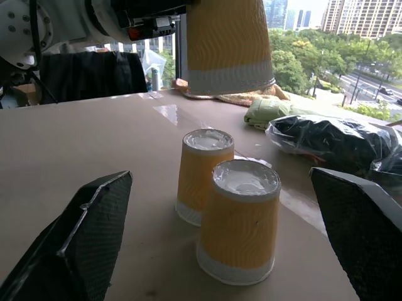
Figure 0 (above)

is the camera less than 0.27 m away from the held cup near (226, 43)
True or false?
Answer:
True.
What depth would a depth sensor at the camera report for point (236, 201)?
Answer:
0.184 m from the camera.
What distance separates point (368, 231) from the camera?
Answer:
0.067 m or so.
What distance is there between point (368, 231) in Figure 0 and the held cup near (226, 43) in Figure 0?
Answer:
Roughly 0.144 m.
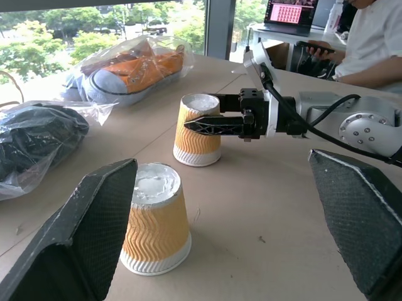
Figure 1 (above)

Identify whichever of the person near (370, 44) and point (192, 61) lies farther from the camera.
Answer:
The person near (370, 44) is the farther one.
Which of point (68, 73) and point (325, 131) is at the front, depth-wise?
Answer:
Point (325, 131), I think.
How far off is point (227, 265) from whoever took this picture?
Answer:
The depth is 0.235 m.
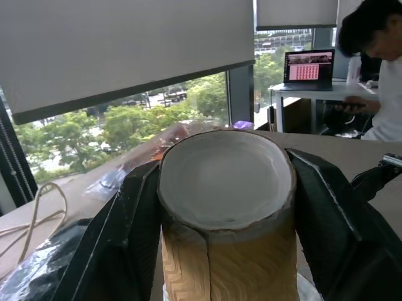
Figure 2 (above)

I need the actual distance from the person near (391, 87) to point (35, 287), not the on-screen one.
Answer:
1.246 m or so.
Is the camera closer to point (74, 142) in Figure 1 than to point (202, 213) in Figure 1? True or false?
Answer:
False.
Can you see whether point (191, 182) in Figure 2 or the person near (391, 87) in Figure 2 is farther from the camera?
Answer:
It would be the person near (391, 87) in Figure 2.
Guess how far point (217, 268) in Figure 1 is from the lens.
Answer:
Around 0.232 m.
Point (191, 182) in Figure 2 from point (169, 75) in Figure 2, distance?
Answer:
I'd say 0.861 m.
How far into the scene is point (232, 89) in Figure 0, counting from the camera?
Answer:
Approximately 0.184 m.
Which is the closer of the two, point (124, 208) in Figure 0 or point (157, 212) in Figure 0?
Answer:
Closer: point (124, 208) in Figure 0
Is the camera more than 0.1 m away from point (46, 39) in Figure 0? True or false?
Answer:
True.
